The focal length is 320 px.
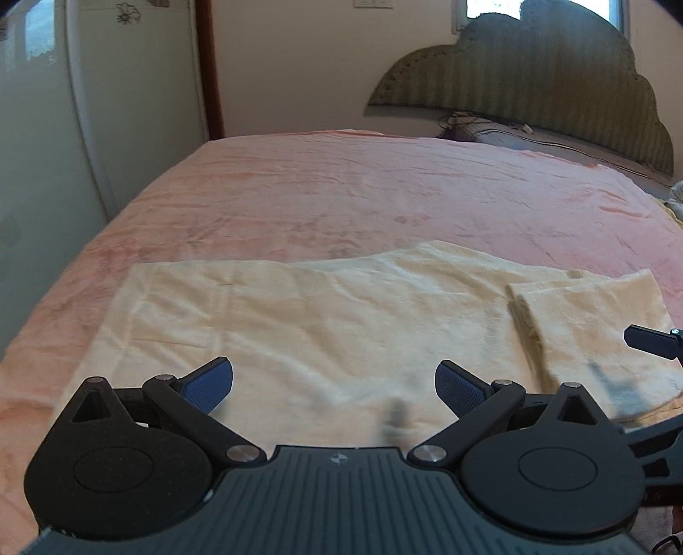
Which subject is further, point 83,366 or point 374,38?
point 374,38

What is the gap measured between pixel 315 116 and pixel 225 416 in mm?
1485

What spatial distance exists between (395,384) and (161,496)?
0.17m

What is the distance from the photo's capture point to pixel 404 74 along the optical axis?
117.0 centimetres

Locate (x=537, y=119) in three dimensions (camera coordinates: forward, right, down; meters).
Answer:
(1.197, 0.995, -0.835)

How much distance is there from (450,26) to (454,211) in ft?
4.19

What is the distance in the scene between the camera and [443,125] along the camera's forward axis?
4.008ft

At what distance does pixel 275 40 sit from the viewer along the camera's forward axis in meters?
1.11

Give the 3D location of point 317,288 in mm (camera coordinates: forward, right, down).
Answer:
(247, -16, 1)

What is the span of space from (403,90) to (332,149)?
3.034 ft

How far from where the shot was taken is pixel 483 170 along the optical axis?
1.802 feet

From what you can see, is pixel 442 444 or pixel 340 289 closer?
pixel 442 444

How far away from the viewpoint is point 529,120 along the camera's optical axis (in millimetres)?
1210

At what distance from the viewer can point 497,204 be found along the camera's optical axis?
0.44 m

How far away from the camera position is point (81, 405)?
0.07 meters

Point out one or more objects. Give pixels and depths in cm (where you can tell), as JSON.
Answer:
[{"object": "cream towel", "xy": [325, 316], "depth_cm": 23.4}, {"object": "cable", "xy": [491, 130]}, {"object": "pale wardrobe", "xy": [64, 107]}, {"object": "pink bedspread", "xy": [384, 201], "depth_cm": 43.1}, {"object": "green padded headboard", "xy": [534, 86], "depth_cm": 108.7}]

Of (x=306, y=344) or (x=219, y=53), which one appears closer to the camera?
(x=306, y=344)

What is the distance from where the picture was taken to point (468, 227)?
385 mm
